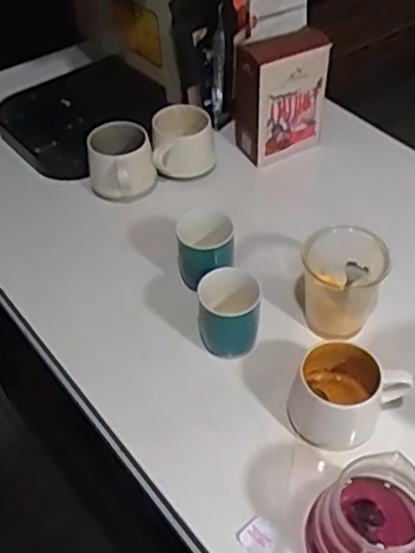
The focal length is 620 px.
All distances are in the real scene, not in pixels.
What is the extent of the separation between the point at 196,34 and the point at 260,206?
238mm

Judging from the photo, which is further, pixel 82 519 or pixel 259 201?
pixel 82 519

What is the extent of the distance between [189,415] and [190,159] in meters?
0.359

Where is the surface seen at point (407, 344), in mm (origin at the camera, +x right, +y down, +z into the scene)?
(214, 73, 657)

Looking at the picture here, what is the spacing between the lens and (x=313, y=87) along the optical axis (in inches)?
32.19

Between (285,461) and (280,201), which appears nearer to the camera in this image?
(285,461)

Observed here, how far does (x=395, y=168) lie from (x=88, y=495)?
1012 millimetres

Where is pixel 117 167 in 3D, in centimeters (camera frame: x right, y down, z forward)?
(-10.9, -13.2, 76.9)

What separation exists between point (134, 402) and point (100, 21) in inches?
25.11

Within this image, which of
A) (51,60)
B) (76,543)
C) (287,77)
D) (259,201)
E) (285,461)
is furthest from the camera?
(76,543)

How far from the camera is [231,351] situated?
0.662 m

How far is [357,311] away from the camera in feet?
2.120

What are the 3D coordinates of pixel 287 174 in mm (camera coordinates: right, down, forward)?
(113, -143, 884)

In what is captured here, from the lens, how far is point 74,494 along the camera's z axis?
1.428 metres

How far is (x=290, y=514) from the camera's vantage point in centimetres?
55.7

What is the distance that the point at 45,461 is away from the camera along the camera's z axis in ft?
4.728

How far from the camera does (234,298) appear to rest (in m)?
0.659

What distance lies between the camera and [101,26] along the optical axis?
1.013 metres

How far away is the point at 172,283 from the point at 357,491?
309mm

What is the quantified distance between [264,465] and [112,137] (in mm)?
468

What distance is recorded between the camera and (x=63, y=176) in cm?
86.8

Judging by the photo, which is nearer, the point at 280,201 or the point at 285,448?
the point at 285,448

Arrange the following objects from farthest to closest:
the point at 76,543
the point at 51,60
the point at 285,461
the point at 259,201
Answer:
the point at 76,543 → the point at 51,60 → the point at 259,201 → the point at 285,461
